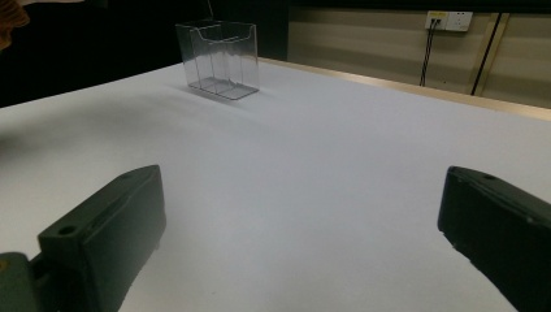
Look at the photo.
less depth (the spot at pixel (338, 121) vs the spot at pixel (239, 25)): the spot at pixel (338, 121)
